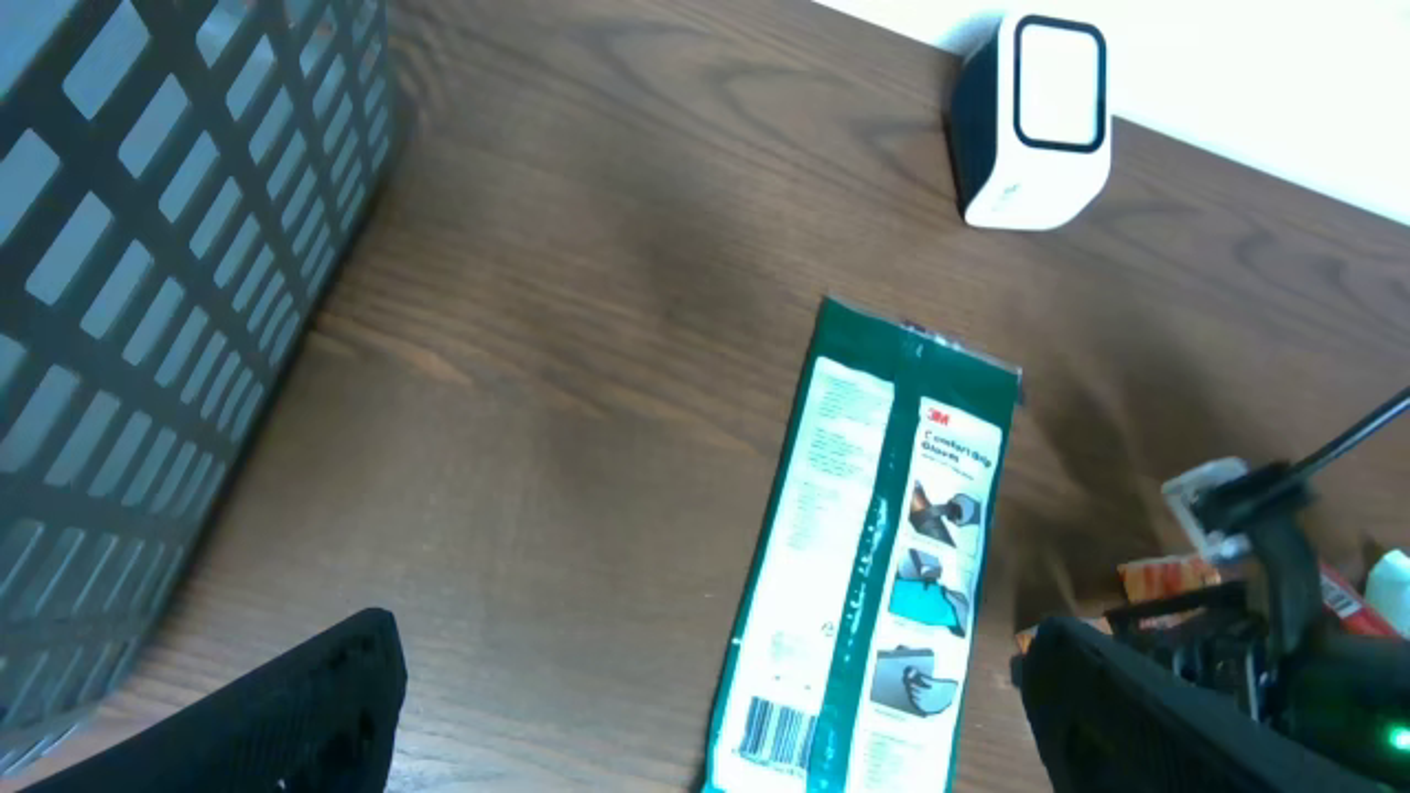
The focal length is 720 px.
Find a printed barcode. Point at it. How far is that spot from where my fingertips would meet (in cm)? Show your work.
Where the fingertips would meet: at (704, 651), depth ≈ 9.5 cm
Printed barcode: at (776, 741), depth ≈ 36.2 cm
Ahead = object depth - fingertip depth = 36.2 - 9.5 = 26.7 cm
Right of the fingertips ≈ 3.4 cm
Down from the fingertips ≈ 14.0 cm
Distance = √(ahead² + right² + down²) = √(26.7² + 3.4² + 14.0²) = 30.3 cm
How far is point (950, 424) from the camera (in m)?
0.444
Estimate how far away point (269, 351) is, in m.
0.327
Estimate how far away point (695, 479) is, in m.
0.404
